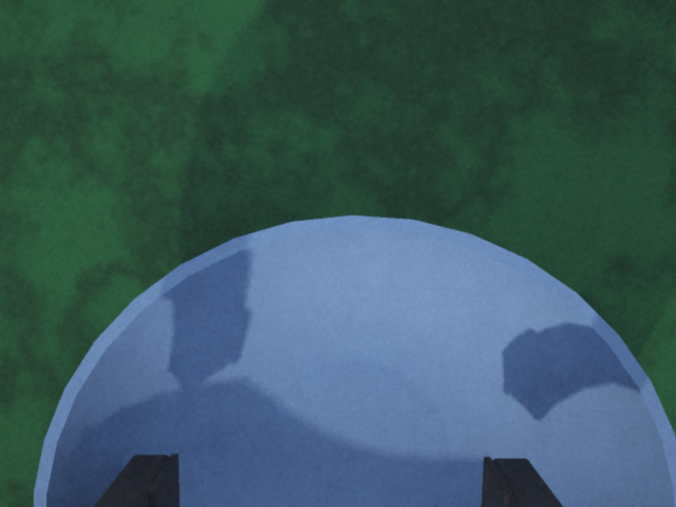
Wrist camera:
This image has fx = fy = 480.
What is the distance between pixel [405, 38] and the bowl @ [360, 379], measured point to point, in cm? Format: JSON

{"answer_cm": 10.5}

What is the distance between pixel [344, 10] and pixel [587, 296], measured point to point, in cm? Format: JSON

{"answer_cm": 11.6}

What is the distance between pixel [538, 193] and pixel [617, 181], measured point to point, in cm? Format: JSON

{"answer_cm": 2.4}

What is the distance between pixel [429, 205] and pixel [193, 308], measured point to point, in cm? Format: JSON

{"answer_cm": 7.6}

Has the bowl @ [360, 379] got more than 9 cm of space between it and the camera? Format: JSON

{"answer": true}

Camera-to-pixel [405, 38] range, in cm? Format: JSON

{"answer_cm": 14.4}

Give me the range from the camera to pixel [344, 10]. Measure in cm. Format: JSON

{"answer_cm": 14.4}

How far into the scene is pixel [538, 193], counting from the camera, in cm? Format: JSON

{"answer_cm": 14.7}

